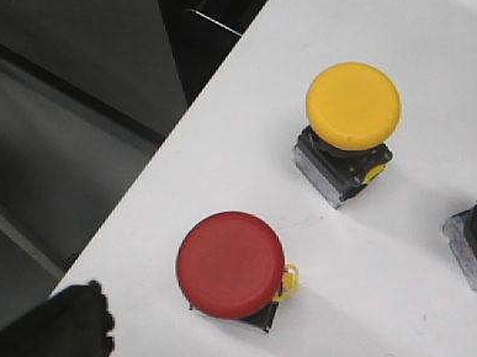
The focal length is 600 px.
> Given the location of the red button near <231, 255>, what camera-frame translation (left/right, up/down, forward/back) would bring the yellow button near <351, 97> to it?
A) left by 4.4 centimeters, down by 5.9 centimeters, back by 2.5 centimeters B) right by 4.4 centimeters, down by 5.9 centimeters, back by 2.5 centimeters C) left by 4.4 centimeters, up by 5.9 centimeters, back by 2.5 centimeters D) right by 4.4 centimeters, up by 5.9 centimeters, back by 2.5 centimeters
A
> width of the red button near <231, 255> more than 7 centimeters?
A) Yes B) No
B
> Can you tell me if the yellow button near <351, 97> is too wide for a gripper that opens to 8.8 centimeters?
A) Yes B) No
B
